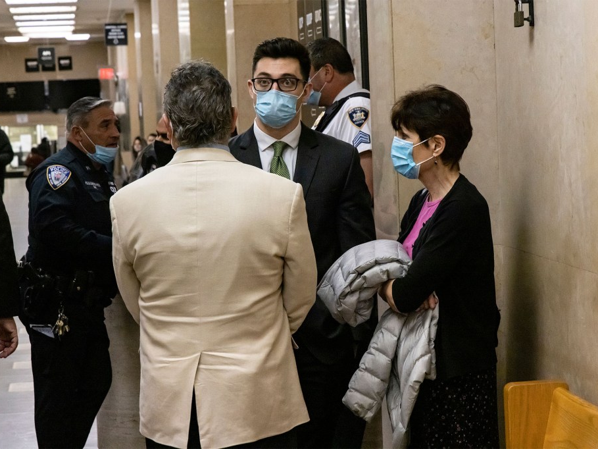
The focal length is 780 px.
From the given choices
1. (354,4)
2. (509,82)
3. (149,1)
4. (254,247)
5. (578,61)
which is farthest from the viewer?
(149,1)

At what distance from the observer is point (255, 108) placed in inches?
113

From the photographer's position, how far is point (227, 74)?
10.1 metres

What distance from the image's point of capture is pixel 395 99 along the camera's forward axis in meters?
3.27

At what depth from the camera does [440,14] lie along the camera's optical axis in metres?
3.26

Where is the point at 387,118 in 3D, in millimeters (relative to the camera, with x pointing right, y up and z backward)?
(384, 460, -3380)

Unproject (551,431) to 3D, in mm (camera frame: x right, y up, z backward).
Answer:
(818, -670, -2513)

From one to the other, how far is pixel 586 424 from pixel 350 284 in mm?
812

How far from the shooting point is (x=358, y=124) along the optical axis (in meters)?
3.99

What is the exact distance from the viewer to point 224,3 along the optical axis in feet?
35.4

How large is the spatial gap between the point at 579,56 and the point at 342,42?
15.2 ft

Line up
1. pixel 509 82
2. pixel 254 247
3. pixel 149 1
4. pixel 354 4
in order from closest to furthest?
pixel 254 247 → pixel 509 82 → pixel 354 4 → pixel 149 1

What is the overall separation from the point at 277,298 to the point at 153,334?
0.34 metres

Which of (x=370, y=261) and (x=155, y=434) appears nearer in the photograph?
(x=155, y=434)

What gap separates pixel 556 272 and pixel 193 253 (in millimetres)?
1324

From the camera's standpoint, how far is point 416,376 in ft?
7.90

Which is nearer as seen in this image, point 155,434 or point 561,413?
point 155,434

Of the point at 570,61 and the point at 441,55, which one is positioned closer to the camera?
the point at 570,61

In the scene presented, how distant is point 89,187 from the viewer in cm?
338

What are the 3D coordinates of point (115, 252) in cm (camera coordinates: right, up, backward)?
(-50, -8, -210)

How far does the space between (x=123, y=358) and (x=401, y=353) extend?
181 cm

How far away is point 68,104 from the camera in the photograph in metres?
32.6

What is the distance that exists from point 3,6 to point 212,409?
2090 centimetres
